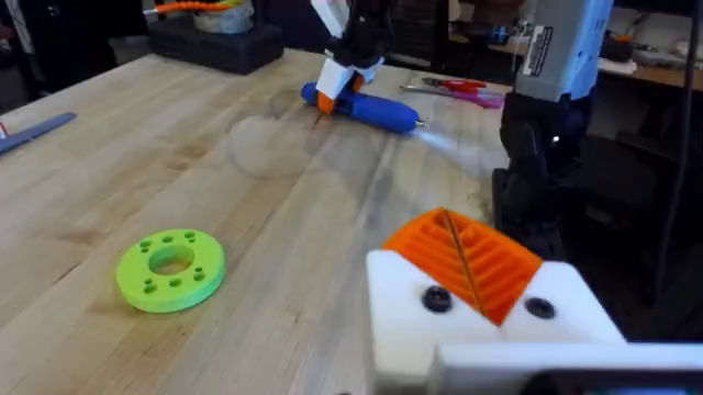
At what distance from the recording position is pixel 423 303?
0.371ft

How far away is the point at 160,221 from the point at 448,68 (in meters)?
1.544

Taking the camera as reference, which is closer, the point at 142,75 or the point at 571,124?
the point at 571,124

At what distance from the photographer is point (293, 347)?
31.7cm

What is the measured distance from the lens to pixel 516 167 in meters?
0.410

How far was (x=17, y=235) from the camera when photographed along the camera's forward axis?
1.276 feet

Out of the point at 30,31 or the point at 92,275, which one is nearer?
the point at 92,275

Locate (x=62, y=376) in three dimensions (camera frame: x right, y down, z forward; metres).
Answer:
(-0.203, 0.124, 0.283)

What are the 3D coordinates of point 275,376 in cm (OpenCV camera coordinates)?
(-5.4, 13.0, 29.6)

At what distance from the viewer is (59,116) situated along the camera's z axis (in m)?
0.578

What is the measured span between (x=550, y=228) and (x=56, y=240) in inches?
19.79

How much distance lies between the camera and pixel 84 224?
41.0 cm

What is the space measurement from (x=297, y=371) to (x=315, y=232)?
160 mm

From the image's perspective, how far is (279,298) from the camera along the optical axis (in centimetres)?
35.5

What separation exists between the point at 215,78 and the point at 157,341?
573 millimetres

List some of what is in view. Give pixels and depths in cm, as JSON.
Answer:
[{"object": "dark screw", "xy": [437, 296], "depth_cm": 11.6}]

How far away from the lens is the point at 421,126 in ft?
2.190

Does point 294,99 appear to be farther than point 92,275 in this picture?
Yes
